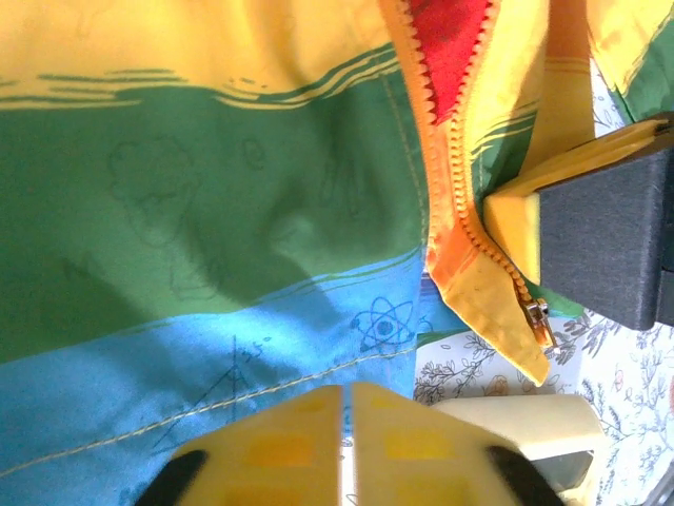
Seen from the camera, pixel (117, 303) lies at a depth of 92mm.
The depth at pixel (481, 409) is 157mm.
Measured point to point, pixel (146, 111) and pixel (119, 370) are 60mm apart.
The distance of pixel (159, 132) from pixel (645, 149) is about 132mm.
Pixel (370, 428) is at a depth of 70mm.
For pixel (159, 132) versus pixel (645, 149), the deeper object is pixel (645, 149).
The camera is separated from pixel (119, 370) by 96mm.
